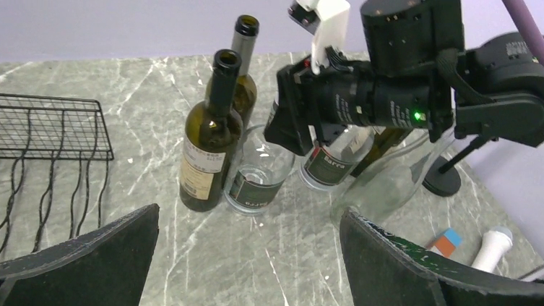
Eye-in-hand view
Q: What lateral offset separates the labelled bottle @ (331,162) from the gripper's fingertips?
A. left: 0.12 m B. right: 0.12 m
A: B
